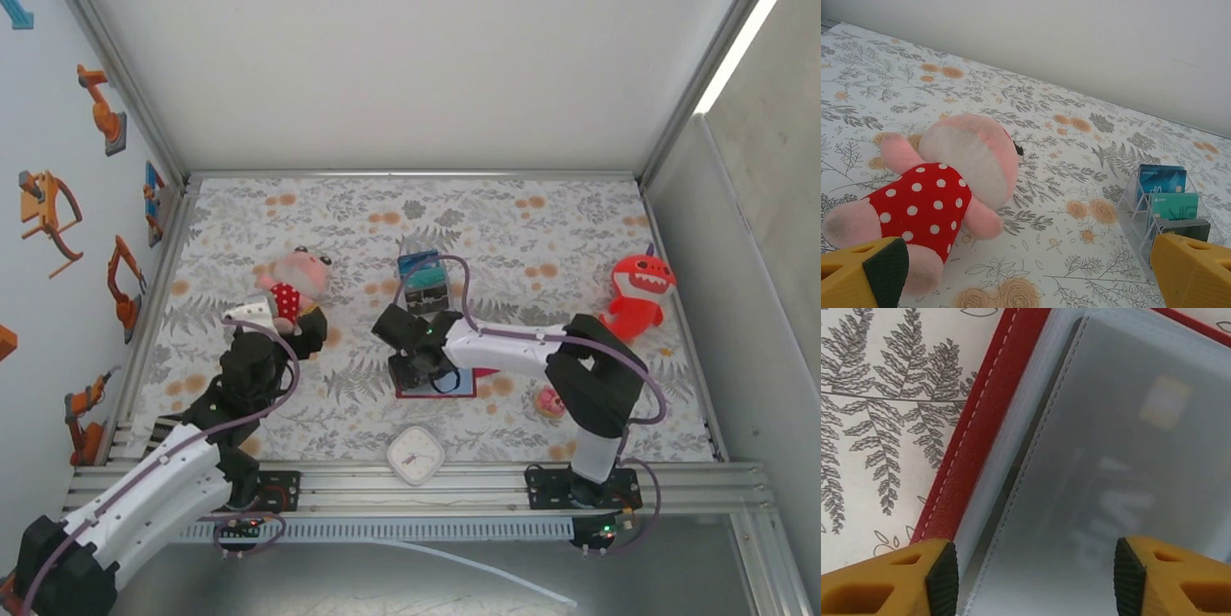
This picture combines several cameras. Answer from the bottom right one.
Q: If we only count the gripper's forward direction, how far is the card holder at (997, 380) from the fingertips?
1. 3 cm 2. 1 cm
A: 1
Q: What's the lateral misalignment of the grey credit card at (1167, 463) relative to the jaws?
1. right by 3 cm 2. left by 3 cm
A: 1
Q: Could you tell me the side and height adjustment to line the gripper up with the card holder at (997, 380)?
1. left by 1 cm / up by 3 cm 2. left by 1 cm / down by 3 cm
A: 1
